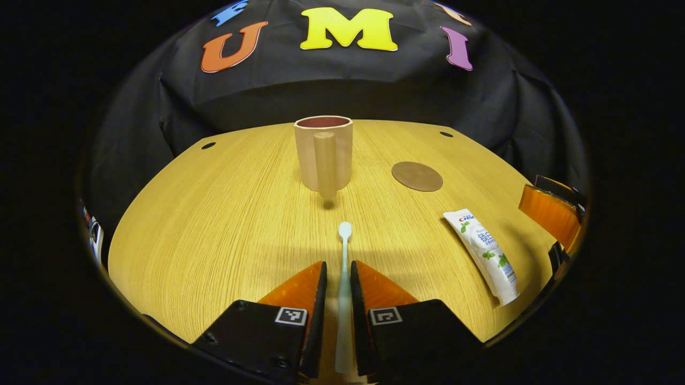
From the camera's point of view, is the toothbrush at pixel (343, 297) or the coaster at pixel (412, 172) farther away?
My answer is the coaster.

How wide is the beige cup at pixel (324, 148) where the fingers would close on it?
Maybe 0.066 meters.

how far away is the coaster at pixel (412, 172) from the beige cup at pixel (324, 148)
The distance is about 0.168 meters.

What depth does the camera see the beige cup at pixel (324, 148) at?
Roughly 0.160 meters from the viewpoint.

